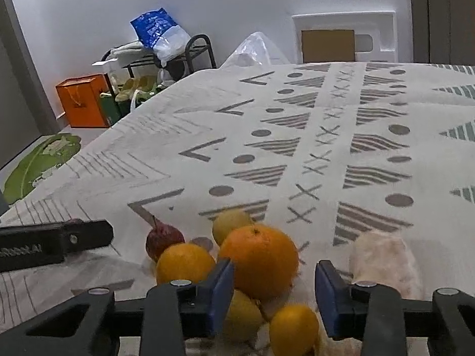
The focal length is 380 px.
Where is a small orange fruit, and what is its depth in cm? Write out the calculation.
Pixel: (264, 257)
Opposite edges: (243, 226), (280, 294)
Apparent span = sqrt((280 - 243)^2 + (294 - 226)^2) = 77 px
Actual span: about 4.1 cm
Depth = focal length * actual span / apparent span = 380 * 4.1 / 77 = 20.2 cm
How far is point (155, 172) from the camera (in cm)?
32.3
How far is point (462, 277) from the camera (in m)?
0.182
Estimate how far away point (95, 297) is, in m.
0.083
